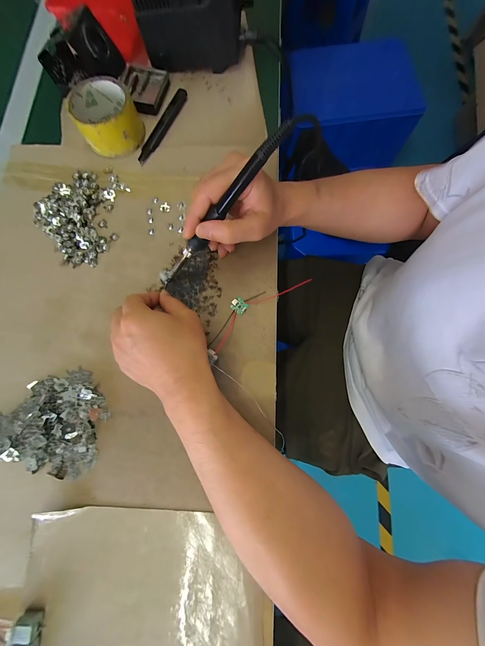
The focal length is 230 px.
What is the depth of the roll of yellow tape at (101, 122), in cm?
33.4
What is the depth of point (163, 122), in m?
0.350
